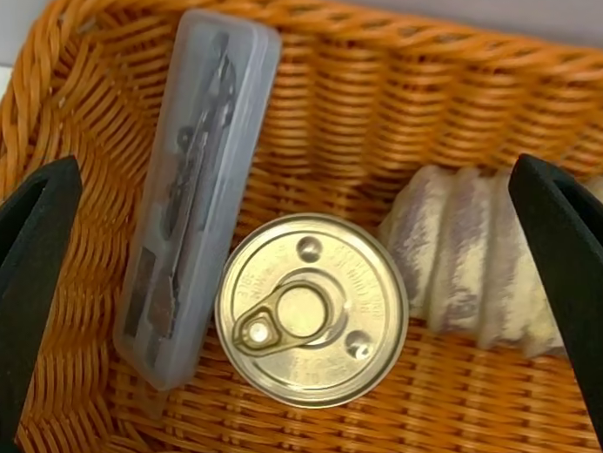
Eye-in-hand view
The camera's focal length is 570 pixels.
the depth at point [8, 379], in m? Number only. 0.085
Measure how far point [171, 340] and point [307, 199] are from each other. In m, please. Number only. 0.092
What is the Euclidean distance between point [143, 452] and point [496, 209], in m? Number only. 0.157
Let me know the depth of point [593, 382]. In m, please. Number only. 0.100
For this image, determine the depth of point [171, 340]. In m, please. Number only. 0.191
